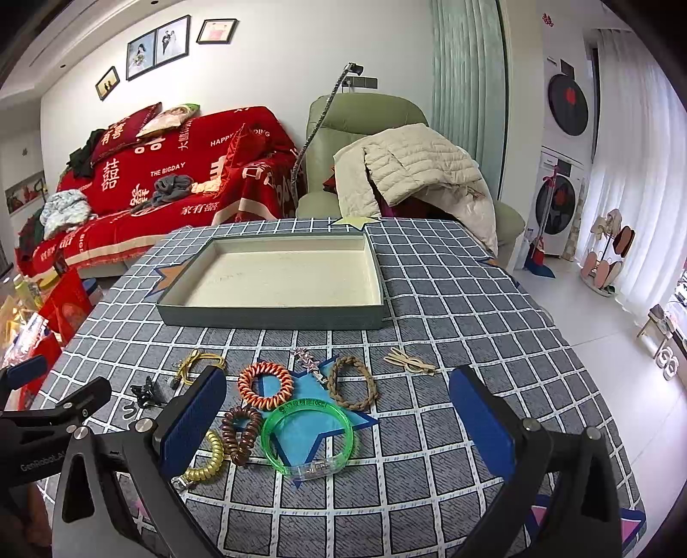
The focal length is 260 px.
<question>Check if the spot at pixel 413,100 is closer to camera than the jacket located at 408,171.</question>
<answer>No</answer>
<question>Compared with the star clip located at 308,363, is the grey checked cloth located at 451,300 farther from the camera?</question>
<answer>Yes</answer>
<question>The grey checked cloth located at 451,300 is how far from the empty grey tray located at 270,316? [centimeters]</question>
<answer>Close to 24.5 cm.</answer>
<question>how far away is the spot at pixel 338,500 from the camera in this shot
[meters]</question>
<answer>Close to 0.151 m.</answer>
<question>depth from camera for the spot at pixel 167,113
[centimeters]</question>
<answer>It's about 128.1 cm away.</answer>
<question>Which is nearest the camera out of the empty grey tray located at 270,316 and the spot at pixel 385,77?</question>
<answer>The empty grey tray located at 270,316 sits closer.</answer>
